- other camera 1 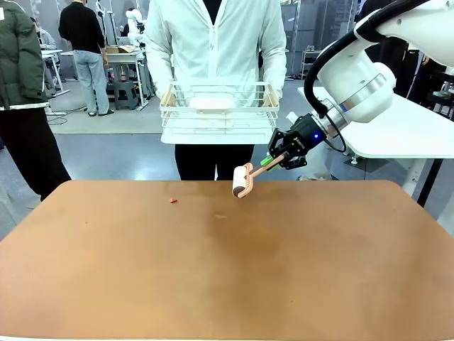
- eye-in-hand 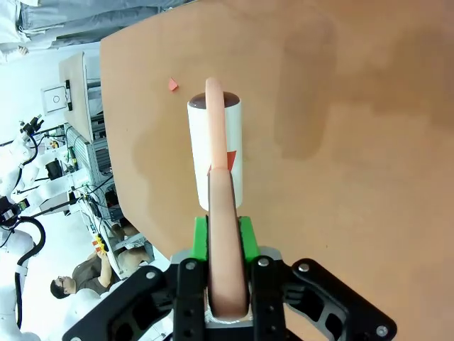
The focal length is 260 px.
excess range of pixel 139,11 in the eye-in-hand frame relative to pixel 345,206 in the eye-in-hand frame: 43.0in
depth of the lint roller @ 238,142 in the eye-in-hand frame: 7.4in
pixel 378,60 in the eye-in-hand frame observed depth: 7.1in
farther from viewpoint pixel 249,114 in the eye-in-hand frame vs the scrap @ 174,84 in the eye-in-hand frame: the scrap @ 174,84 in the eye-in-hand frame
